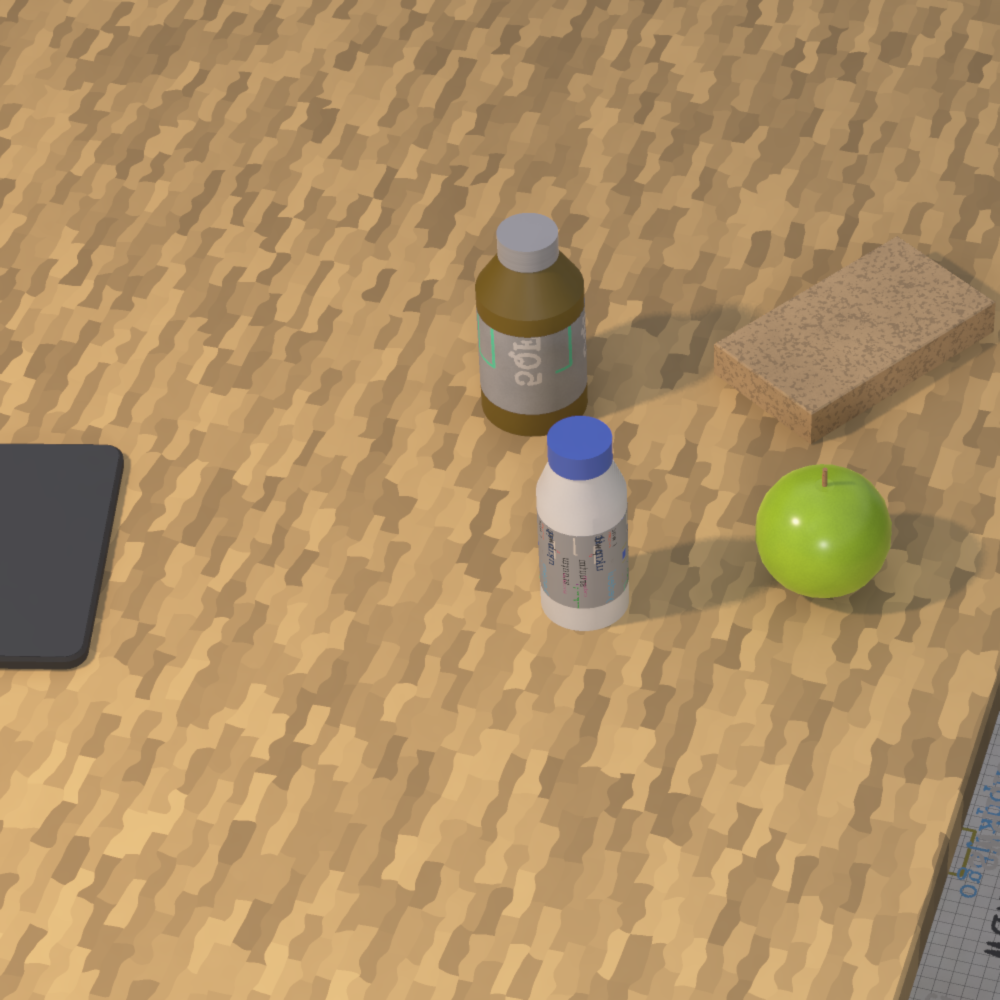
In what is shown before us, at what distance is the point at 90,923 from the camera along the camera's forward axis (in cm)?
169.0

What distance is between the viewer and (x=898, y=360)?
191.1 centimetres

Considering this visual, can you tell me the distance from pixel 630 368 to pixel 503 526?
0.13 meters

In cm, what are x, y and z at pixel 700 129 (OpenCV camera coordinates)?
(10.9, -20.2, 208.8)

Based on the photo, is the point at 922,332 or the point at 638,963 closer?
the point at 638,963

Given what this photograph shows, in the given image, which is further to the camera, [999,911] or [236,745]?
[999,911]

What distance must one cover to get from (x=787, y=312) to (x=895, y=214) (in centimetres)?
12.2

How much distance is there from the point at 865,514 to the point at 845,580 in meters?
0.03

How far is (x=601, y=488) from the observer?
175.8 cm

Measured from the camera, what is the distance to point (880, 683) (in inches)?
69.98

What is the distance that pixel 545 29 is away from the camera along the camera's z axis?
85.04 inches

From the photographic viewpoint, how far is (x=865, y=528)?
5.852 ft

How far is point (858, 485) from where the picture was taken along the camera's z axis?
1.79 meters

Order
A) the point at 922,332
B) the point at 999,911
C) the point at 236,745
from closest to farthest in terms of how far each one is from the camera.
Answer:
the point at 236,745 → the point at 922,332 → the point at 999,911

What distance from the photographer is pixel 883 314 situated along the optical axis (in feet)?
6.35

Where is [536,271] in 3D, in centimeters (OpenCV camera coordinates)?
(1.8, -11.1, 185.4)

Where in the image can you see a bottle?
(582,527)

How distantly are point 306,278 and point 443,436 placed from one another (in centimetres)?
14.6
